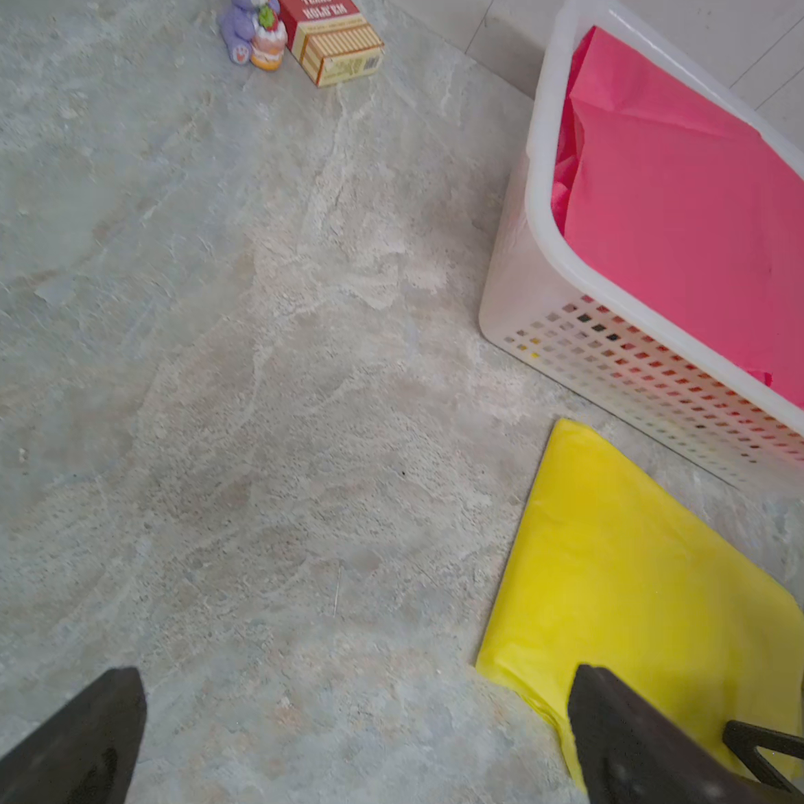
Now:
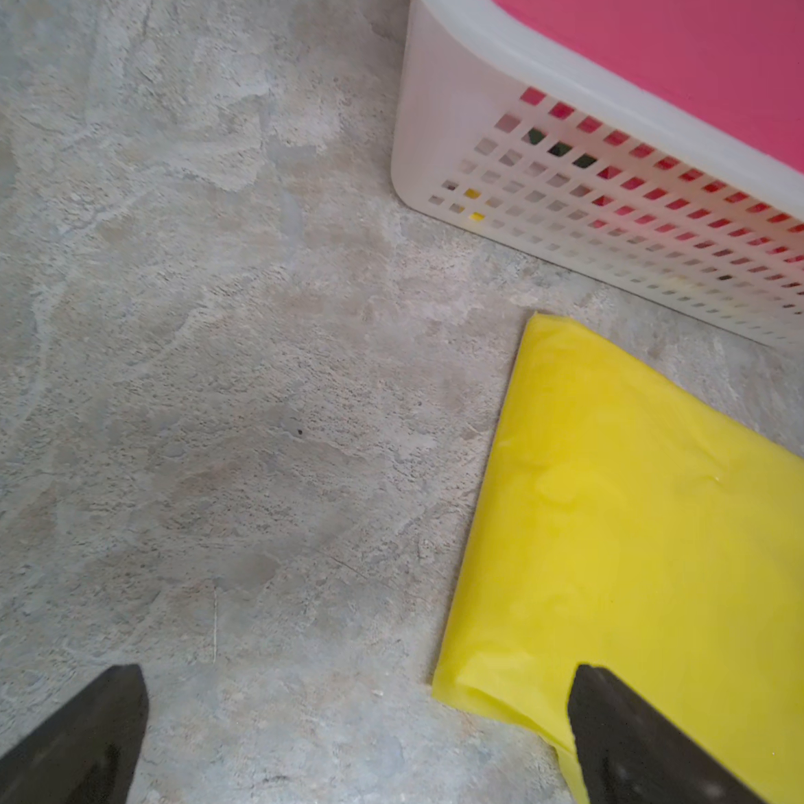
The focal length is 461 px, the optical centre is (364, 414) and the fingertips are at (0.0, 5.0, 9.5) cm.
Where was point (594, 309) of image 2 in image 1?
[607, 433]
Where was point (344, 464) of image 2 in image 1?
[429, 502]
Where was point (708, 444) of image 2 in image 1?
[682, 533]
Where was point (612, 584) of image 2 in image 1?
[608, 619]
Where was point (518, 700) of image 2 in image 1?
[537, 685]
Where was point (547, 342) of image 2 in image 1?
[569, 438]
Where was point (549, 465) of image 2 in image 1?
[566, 522]
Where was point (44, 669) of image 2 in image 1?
[230, 592]
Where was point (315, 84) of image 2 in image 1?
[433, 251]
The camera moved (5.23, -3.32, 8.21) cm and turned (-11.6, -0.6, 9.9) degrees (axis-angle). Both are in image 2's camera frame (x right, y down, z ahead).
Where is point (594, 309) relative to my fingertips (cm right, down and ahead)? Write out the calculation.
Match in image 1: (607, 433)
Lens distortion: small, but non-square pixels can throw off triangulation
Depth by eye ≈ 24.6 cm
Right of the camera ≈ 12.3 cm
Down from the camera ≈ -5.3 cm
Offset = (right, down, depth) - fingertips = (12.3, -5.3, 24.6) - (0.0, 5.0, 9.5) = (12.3, -10.3, 15.1) cm
Between the fingers? no
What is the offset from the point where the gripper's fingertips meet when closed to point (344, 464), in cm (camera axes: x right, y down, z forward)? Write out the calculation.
Match in image 1: (429, 502)
Lens distortion: small
With the camera's turn undone = (429, 502) rotated by (11.6, 0.6, -9.9) degrees = (439, 395)
Parallax in x = 439 - 344 = 95 px
Pixels from centre = 439 - 364 = 75 px
Depth = (focal length * move right - pixels from centre * move ahead) / parallax = (461 * 5.23 - 75 * 8.21) / 95 = (2411.03 - 615.75) / 95 = 1795.28 / 95 = 18.9 cm
Right of the camera = (x - centre x) * depth / focal length = (344 - 364) * 18.9 / 461 = -0.8 cm
Down from the camera = (y - centre y) * depth / focal length = (464 - 414) * 18.9 / 461 = 2.0 cm
Offset = (right, down, depth) - fingertips = (-0.8, 2.0, 18.9) - (0.0, 5.0, 9.5) = (-0.8, -3.0, 9.4) cm
Between the fingers? no
